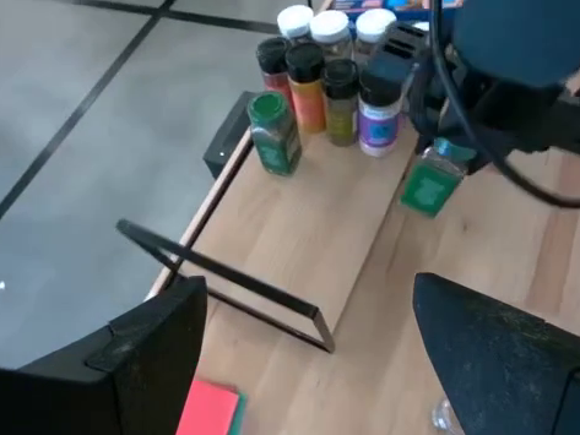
gripper aperture needed for the green-labelled jar at [274, 125]?
Answer: I'd estimate 2.1 in.
What gripper opening do I need for the black lid at [304, 54]?
Answer: Somewhere near 1.6 in.
Along the viewing direction, how far away is the green-labelled jar at [274, 125]?
Answer: Around 16.8 in.
